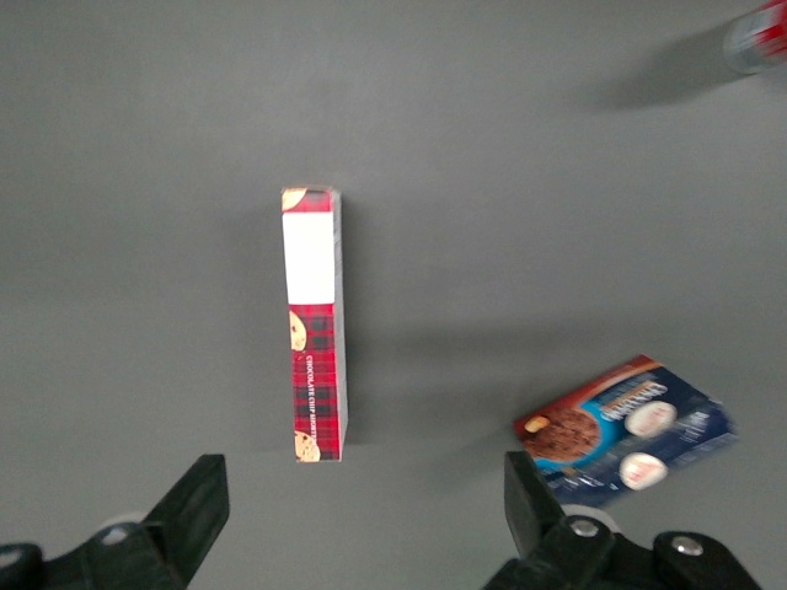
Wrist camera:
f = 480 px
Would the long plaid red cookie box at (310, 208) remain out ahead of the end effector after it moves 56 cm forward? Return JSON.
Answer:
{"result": false}
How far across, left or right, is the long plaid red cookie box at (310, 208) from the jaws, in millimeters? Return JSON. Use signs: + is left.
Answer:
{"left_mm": 56}
